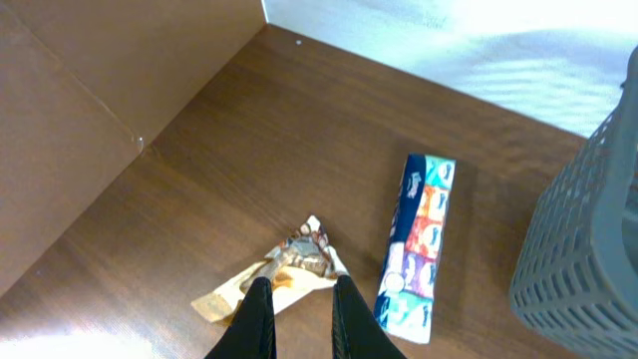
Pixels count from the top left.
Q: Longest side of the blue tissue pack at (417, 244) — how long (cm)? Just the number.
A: 26.6
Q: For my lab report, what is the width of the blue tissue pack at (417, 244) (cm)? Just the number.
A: 7.0
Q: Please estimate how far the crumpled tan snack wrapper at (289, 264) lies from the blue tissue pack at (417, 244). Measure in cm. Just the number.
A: 18.1
